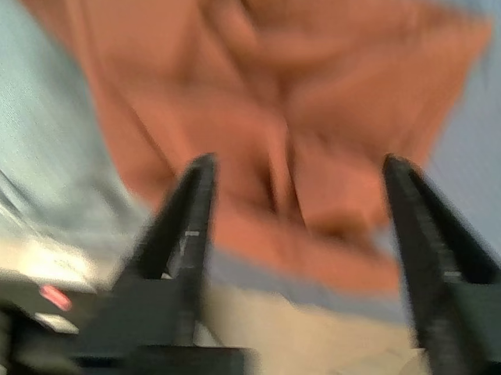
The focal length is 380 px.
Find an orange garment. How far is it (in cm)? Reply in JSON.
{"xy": [256, 64], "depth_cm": 28.0}
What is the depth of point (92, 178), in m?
0.293
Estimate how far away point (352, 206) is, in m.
0.270
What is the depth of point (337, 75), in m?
0.269
